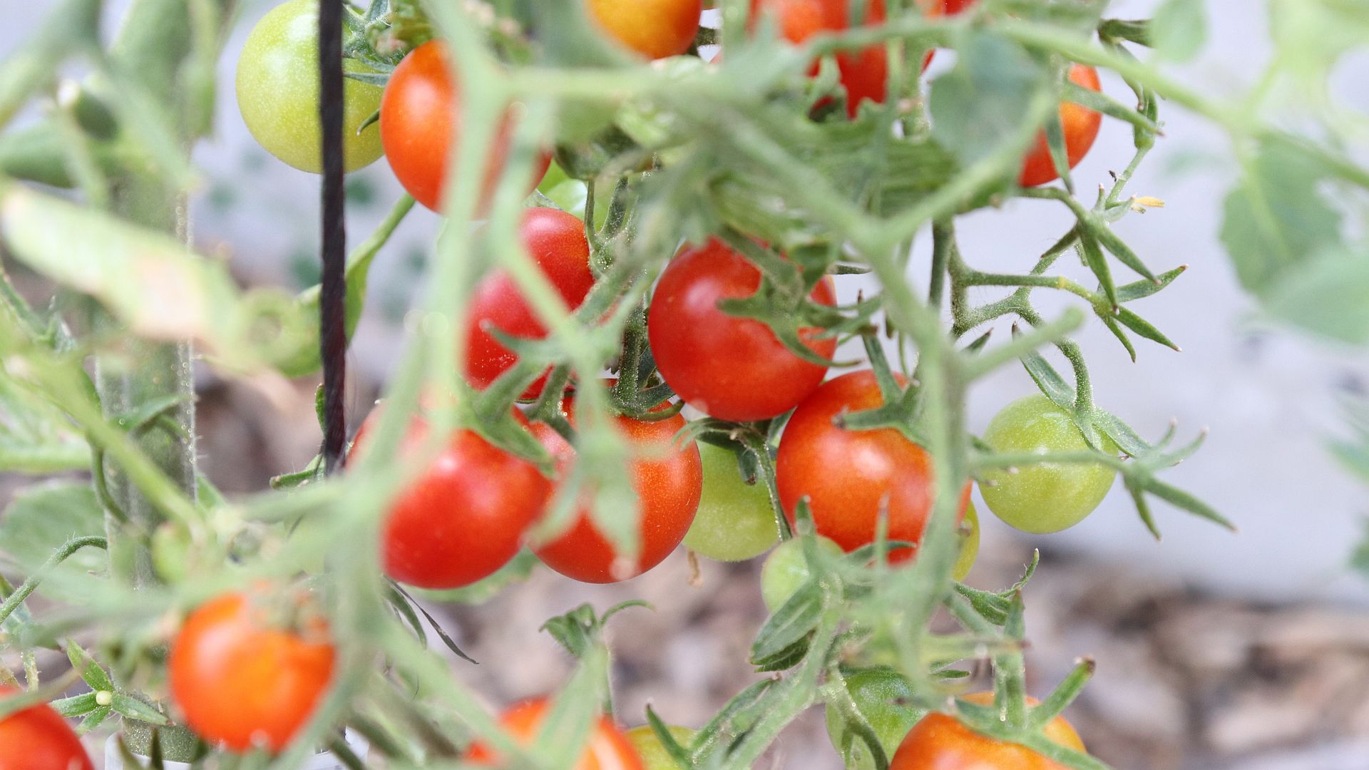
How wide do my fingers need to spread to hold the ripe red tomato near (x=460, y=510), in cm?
2.7 cm
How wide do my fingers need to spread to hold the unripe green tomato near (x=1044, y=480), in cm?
2.2 cm
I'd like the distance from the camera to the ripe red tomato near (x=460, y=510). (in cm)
21.9 cm
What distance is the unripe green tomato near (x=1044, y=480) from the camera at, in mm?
269 mm
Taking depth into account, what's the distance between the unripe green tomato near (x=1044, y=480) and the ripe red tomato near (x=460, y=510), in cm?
10.1 cm
